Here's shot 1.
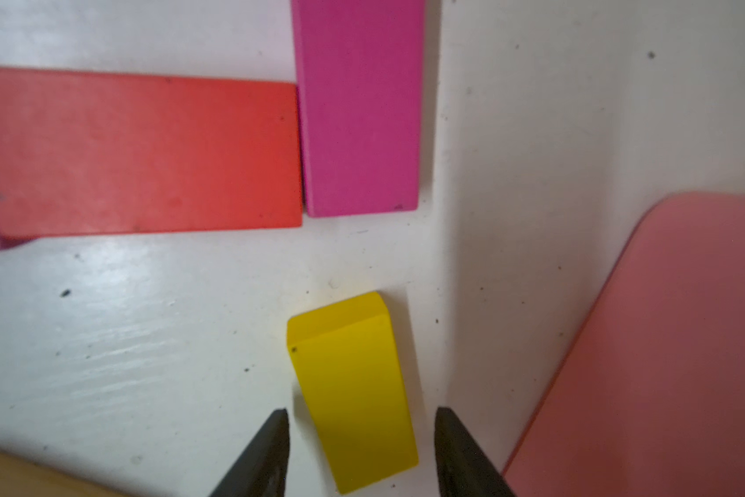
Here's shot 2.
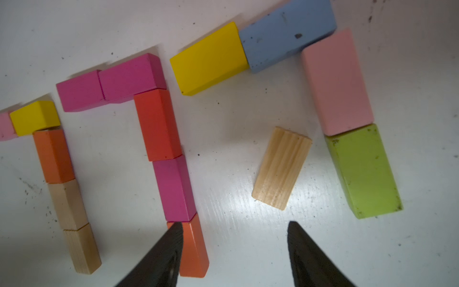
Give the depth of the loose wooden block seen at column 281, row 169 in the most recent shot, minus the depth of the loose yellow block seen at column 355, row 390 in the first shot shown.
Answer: 1.7 in
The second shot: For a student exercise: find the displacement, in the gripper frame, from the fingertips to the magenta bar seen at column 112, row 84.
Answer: 4.6 in to the left, 2.5 in up, 3.8 in forward
